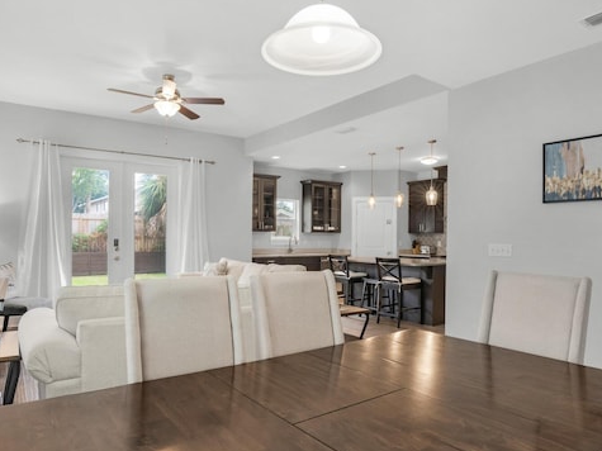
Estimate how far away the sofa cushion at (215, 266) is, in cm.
514.1
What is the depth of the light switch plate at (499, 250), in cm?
366.3
